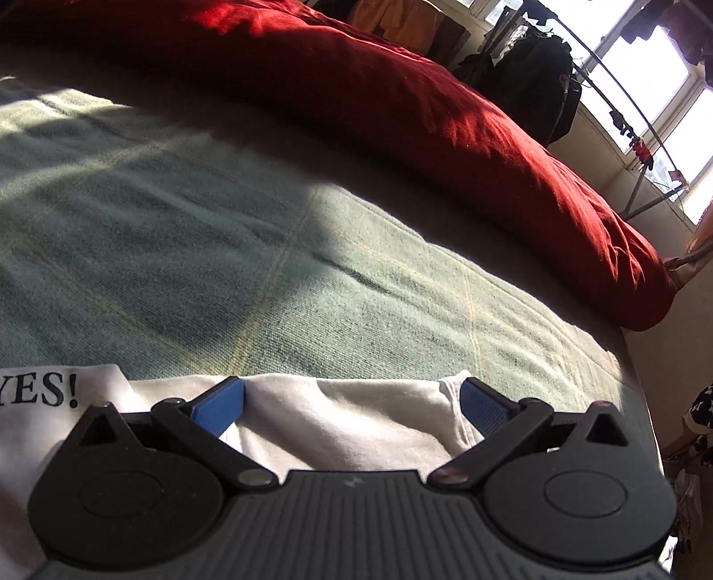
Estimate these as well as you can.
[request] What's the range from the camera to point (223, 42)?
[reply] About 0.268 m.
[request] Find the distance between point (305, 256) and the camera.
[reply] About 0.217 m.
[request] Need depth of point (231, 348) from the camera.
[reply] About 0.151 m.
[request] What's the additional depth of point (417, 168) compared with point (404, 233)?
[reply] About 0.061 m.
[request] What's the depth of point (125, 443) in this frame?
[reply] About 0.060 m.
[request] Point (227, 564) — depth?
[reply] About 0.035 m.
